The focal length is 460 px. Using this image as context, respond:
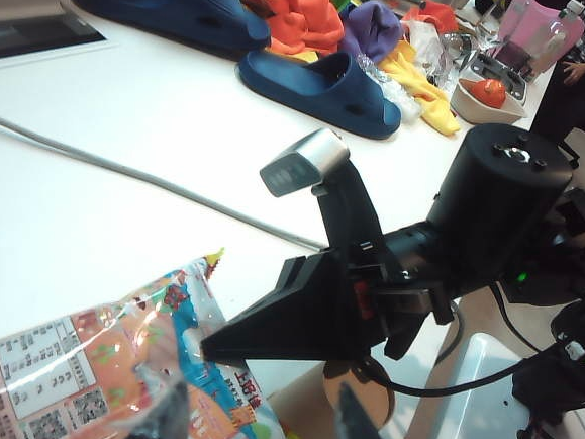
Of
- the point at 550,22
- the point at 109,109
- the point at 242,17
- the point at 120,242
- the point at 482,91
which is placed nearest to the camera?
the point at 120,242

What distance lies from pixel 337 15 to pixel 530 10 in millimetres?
659

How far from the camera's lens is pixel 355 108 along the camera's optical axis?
700mm

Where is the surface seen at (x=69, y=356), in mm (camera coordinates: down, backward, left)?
(69, -236, 112)

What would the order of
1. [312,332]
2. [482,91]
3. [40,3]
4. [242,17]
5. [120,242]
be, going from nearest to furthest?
1. [312,332]
2. [120,242]
3. [40,3]
4. [242,17]
5. [482,91]

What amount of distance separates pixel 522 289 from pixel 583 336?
17.4cm

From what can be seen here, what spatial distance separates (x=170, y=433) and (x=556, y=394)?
0.484m

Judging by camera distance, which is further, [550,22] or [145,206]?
[550,22]

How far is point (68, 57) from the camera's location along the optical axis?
1.816 feet

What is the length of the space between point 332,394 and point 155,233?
23.6cm

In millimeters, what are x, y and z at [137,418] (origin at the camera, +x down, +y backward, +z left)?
(98, -231, 76)

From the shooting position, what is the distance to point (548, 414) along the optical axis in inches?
18.48

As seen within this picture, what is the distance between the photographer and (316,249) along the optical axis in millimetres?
510

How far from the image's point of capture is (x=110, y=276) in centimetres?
38.7

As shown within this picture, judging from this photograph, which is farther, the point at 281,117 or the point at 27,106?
the point at 281,117

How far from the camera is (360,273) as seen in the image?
0.248m

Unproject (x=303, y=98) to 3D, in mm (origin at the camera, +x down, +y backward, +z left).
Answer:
(-180, -679, -17)

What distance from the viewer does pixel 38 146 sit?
1.467 feet

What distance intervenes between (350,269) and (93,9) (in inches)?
23.16

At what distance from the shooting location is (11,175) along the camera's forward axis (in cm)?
41.2

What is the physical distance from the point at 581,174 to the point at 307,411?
304.2 centimetres

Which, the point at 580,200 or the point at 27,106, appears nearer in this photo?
the point at 580,200

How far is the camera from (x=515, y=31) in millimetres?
1214
